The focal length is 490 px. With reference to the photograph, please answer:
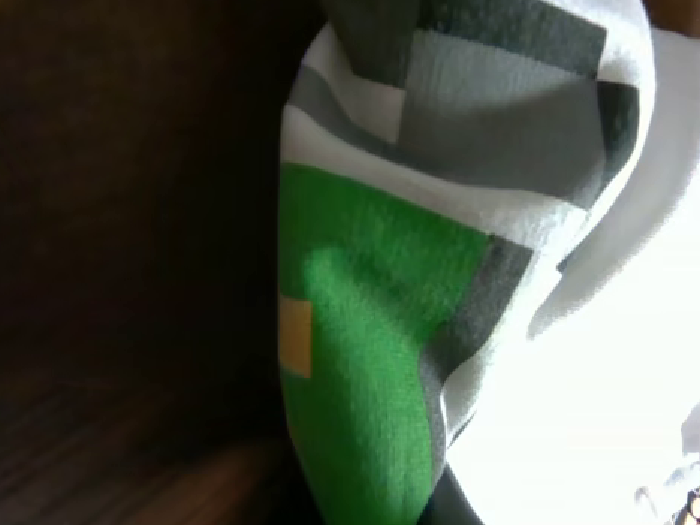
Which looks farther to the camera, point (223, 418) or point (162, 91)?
point (223, 418)

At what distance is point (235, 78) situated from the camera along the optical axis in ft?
0.246

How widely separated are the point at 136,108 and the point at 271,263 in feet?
0.110

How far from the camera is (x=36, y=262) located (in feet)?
0.212

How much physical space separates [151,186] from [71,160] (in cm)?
1.1

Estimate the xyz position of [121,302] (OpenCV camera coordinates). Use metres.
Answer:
(-0.034, 0.006, 0.074)

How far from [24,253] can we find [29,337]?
12 millimetres

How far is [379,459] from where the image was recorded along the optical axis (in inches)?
2.67

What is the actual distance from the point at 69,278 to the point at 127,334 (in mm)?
12

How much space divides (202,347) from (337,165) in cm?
4.1

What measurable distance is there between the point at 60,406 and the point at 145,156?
1.49 inches

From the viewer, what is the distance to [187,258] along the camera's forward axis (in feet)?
0.258

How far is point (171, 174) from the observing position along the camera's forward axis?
0.240 ft

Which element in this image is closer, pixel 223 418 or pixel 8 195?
pixel 8 195

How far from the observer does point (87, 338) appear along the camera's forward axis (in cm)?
7.2

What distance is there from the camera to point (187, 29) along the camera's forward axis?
6.9 cm

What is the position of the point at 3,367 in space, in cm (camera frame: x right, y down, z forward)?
(-4.6, 1.4, 6.6)

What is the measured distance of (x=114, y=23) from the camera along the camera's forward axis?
6.4 centimetres

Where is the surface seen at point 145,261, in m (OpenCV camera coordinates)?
(-0.031, 0.000, 0.075)

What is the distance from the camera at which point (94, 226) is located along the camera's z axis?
69mm
